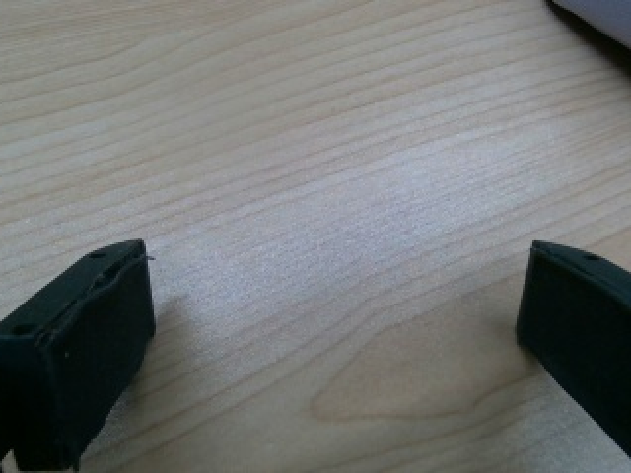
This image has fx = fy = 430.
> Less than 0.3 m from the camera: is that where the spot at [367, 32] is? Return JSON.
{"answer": true}
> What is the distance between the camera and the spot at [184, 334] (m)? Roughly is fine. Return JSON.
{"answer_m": 0.10}
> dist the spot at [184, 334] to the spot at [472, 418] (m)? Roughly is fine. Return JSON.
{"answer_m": 0.07}
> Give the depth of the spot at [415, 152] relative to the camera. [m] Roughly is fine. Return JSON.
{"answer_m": 0.13}
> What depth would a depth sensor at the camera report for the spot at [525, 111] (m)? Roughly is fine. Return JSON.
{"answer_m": 0.14}
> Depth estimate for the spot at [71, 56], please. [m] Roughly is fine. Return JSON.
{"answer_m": 0.14}
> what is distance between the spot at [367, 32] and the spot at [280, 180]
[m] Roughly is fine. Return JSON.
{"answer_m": 0.07}
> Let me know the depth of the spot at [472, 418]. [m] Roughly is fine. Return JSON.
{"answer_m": 0.09}
